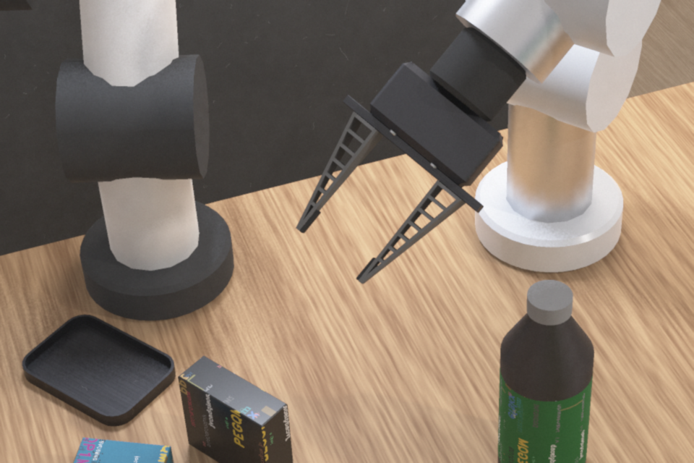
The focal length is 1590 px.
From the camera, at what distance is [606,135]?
1.445 metres

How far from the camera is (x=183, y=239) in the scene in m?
1.273

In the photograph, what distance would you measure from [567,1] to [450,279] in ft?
1.250

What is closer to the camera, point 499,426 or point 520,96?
point 499,426

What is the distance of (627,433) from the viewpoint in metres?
1.168

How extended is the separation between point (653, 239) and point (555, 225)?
9.4 centimetres

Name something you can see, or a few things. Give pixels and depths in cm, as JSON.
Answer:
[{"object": "box", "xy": [233, 417], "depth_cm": 111.1}]

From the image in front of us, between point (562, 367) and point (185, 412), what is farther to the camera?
point (185, 412)

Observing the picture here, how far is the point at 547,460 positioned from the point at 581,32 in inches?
11.93

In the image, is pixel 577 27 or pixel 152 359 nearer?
pixel 577 27

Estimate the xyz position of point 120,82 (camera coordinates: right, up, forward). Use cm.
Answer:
(-16.9, 11.1, 118.4)

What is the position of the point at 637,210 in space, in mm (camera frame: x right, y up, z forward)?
(249, 18, 1362)

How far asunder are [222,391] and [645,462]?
1.014 ft

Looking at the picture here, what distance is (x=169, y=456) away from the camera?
1.142 meters

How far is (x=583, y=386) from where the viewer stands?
1064 mm

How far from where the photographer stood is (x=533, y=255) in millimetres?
1292

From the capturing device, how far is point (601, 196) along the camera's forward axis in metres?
1.324

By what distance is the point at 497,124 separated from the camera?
76.21 inches
